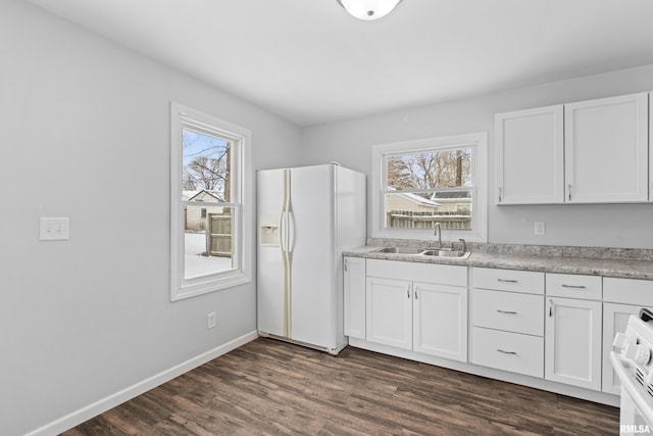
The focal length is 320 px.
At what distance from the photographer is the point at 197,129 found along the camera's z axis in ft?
8.89

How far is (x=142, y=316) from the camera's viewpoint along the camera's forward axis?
2.23m

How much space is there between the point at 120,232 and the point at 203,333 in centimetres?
111

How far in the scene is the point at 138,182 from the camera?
2213mm

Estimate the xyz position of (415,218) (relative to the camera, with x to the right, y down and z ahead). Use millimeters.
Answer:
(963, 0, 3408)

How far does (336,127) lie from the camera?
149 inches

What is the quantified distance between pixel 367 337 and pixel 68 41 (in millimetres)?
3049

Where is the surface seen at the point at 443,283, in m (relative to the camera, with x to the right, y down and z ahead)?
(0.95, 0.53, 2.57)

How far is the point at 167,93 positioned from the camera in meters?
2.40

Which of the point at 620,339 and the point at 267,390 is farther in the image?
the point at 267,390

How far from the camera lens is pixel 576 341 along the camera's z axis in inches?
83.7

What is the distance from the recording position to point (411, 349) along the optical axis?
106 inches

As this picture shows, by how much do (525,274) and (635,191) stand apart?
94 centimetres

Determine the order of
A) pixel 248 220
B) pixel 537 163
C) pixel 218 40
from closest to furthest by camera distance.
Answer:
1. pixel 218 40
2. pixel 537 163
3. pixel 248 220

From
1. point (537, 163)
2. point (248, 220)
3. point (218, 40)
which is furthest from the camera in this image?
point (248, 220)

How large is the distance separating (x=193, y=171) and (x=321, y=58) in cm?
140

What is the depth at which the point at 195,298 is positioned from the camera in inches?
103

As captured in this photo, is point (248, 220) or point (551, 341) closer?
point (551, 341)

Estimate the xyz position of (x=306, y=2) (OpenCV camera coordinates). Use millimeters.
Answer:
(-108, -1166, 1711)

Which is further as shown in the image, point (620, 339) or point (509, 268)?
point (509, 268)

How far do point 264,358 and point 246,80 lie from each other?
7.90 ft

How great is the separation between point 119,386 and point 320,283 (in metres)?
1.64

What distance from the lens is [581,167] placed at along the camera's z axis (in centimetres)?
238
